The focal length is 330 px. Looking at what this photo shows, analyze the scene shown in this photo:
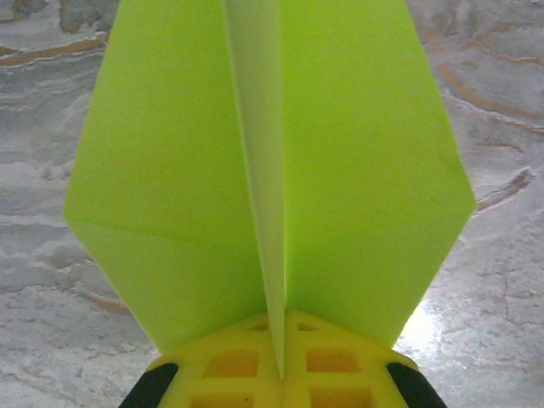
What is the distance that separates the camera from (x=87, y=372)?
106 mm

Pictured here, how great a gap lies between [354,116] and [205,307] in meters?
0.061

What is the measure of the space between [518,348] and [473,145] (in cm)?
8.2

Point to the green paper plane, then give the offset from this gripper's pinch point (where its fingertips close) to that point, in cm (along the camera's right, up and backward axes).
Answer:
(357, 170), offset (1.9, 4.3, 1.1)

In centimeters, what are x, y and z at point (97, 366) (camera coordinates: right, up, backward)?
(-5.8, -5.2, -10.7)

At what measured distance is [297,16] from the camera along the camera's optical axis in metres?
0.084

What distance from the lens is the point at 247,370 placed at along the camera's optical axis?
2.88 inches

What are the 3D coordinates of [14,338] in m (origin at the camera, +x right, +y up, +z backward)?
(-0.081, -0.041, -0.102)

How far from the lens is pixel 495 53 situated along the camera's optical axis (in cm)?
11.1

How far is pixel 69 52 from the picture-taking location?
93 mm

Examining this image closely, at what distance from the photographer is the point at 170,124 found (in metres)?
0.082

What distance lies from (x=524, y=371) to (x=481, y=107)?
0.104 metres

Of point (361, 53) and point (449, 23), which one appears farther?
point (449, 23)

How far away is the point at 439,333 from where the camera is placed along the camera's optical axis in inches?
4.83

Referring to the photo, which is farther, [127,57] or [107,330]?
[107,330]

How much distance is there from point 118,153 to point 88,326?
0.060m

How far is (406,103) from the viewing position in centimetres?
8.4

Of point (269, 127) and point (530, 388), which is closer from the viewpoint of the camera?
point (269, 127)
